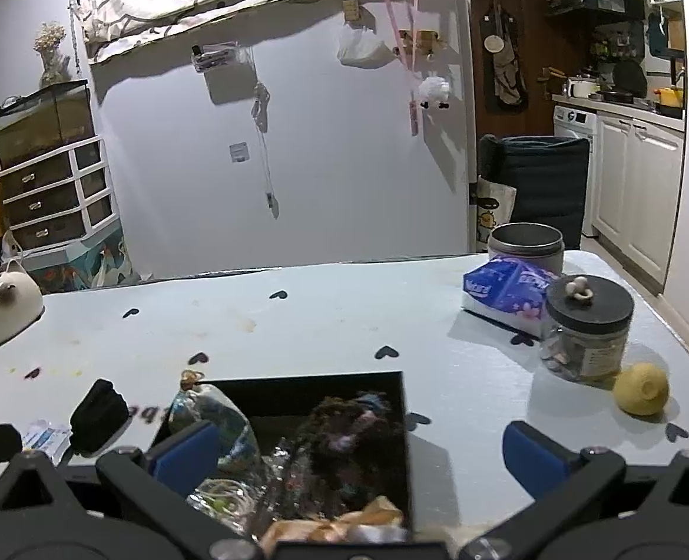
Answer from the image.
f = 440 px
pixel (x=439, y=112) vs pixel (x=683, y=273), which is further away Pixel (x=683, y=273)
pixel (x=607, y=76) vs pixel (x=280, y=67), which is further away Pixel (x=607, y=76)
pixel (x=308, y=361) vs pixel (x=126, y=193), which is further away Pixel (x=126, y=193)
